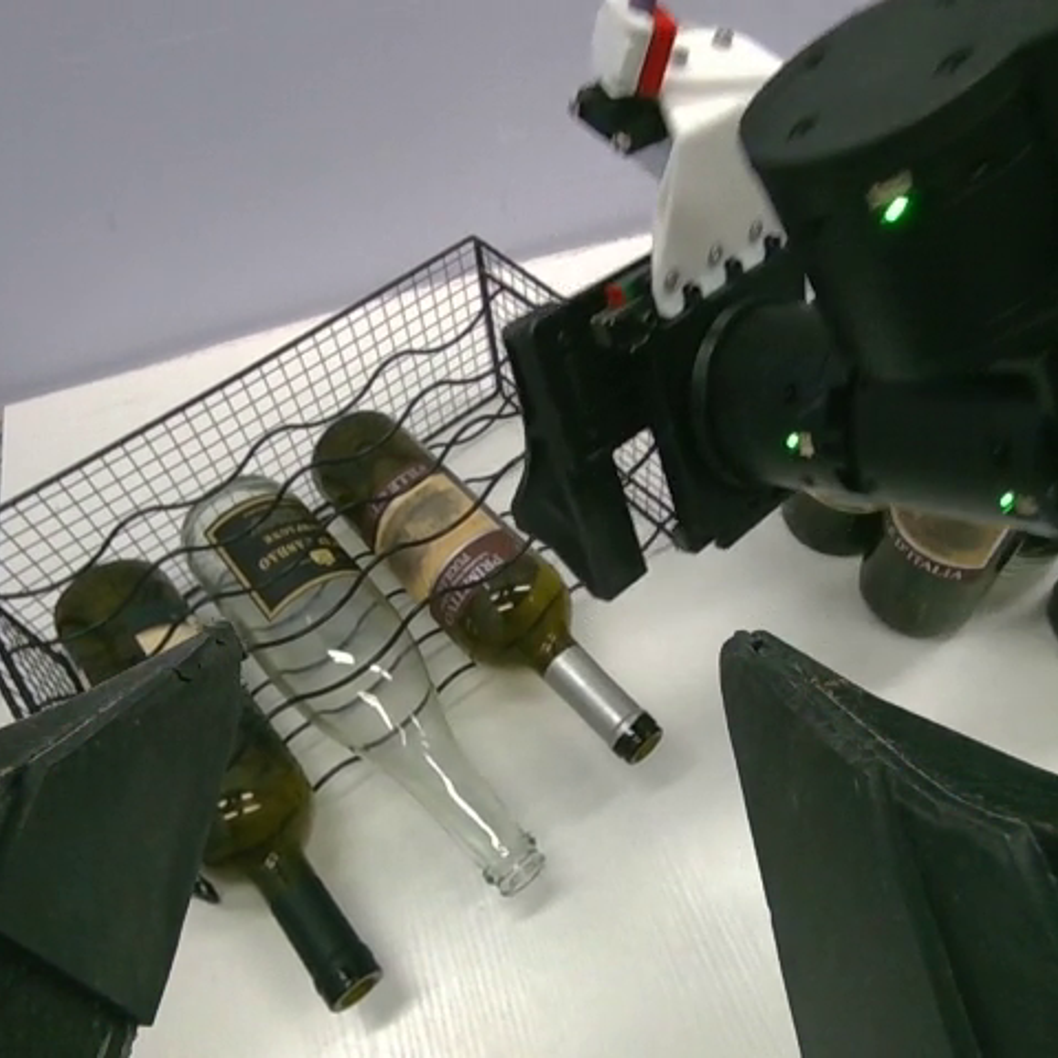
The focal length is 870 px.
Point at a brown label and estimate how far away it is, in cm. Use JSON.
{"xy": [267, 541], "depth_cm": 50.8}
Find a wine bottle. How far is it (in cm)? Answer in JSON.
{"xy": [935, 567], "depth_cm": 47.7}
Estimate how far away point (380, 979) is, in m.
0.414
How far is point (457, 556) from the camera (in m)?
0.499
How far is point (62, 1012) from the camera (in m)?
0.091
